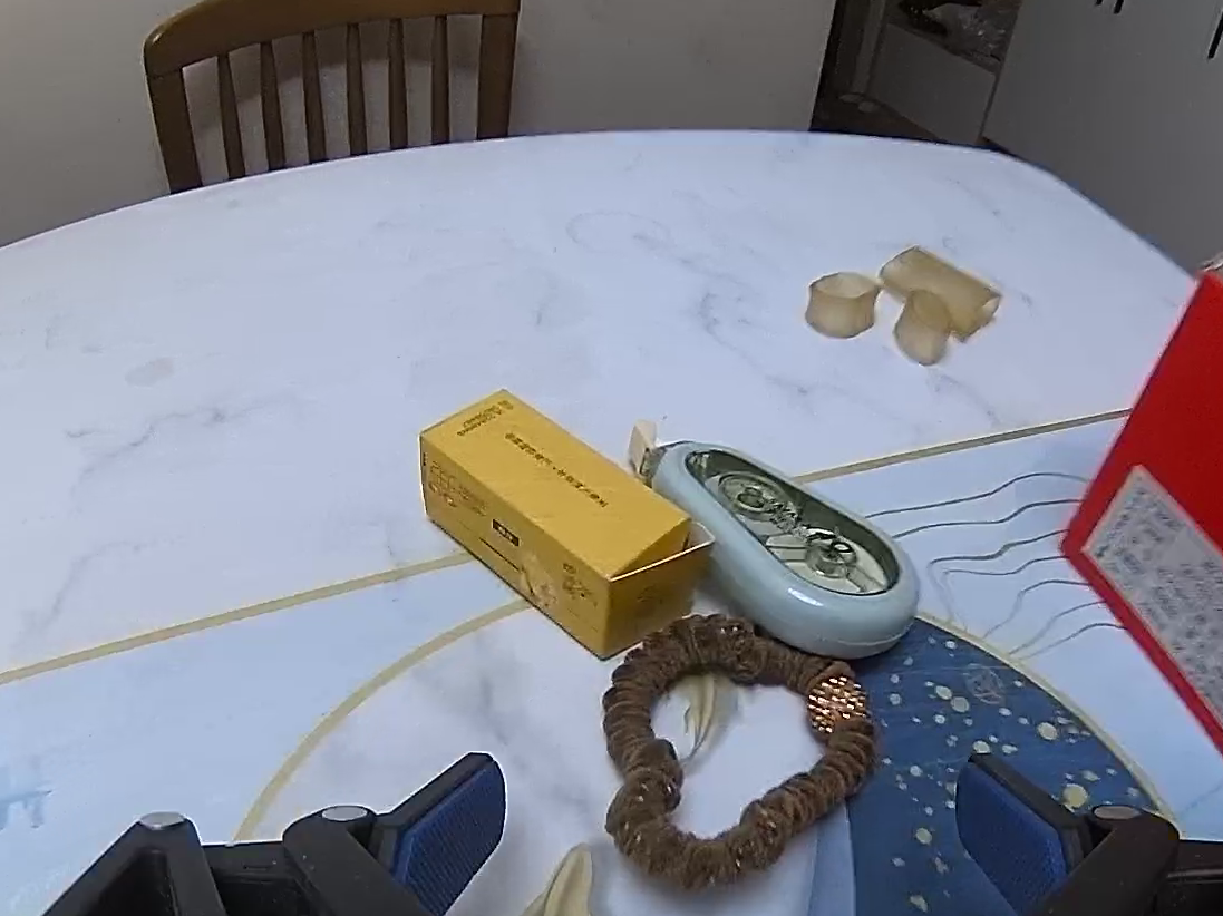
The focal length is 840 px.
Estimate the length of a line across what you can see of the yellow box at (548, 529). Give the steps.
Real size ~ 4.3 cm
Opposite edges: (506, 583), (605, 458)
Size in the image = sqrt((605 - 506)**2 + (583 - 458)**2) = 159 px
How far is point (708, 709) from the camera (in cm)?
20.6
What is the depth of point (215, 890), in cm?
7.2
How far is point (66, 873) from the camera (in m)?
0.142
